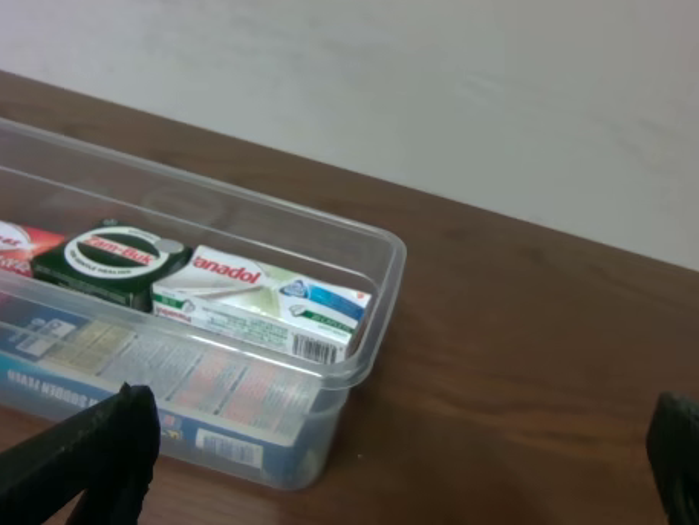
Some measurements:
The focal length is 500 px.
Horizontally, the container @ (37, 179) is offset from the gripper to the left.
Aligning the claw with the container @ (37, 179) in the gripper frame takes 24.4 centimeters to the left and 2.4 centimeters down.
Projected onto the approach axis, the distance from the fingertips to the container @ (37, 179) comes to 24.3 centimeters.
